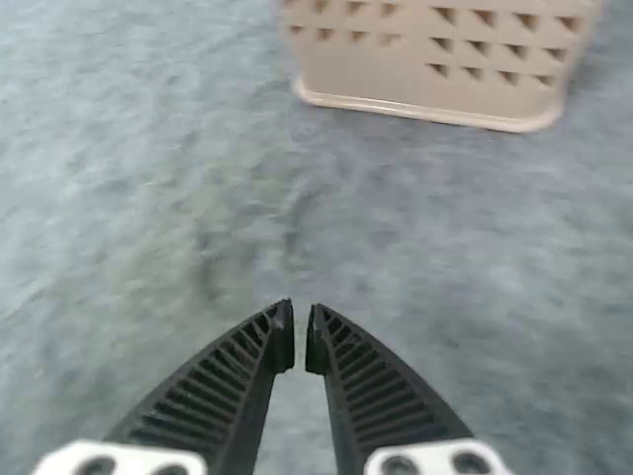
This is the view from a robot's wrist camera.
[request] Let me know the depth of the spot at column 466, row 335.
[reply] 7.7in.
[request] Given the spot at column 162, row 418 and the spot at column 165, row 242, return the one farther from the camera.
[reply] The spot at column 165, row 242.
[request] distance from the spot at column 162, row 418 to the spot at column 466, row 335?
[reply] 5.7in.
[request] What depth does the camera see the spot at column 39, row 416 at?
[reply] 8.2in.
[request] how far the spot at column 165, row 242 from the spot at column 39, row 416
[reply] 3.9in.
